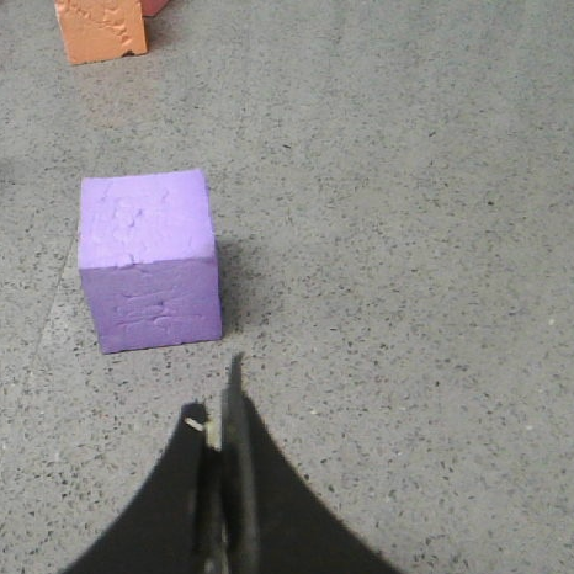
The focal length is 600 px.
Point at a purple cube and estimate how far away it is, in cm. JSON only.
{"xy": [147, 258], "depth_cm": 25.2}
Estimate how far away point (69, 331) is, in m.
0.30
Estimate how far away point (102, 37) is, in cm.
47.3
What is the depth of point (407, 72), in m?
0.45
